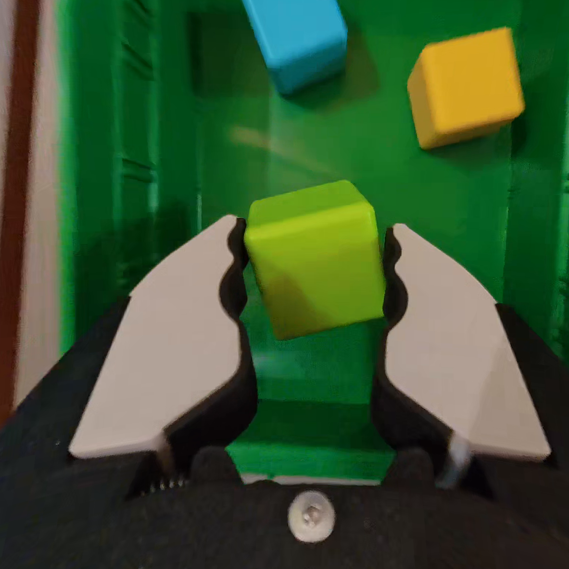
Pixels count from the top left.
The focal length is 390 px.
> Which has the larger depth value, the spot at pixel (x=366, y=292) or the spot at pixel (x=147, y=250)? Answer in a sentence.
The spot at pixel (x=147, y=250) is further away.
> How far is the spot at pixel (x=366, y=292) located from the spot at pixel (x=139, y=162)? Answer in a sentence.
I'd say 11.9 cm.
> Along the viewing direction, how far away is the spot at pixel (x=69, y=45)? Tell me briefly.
Maybe 13.4 cm.
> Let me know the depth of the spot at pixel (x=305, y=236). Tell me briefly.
11.8 cm from the camera.
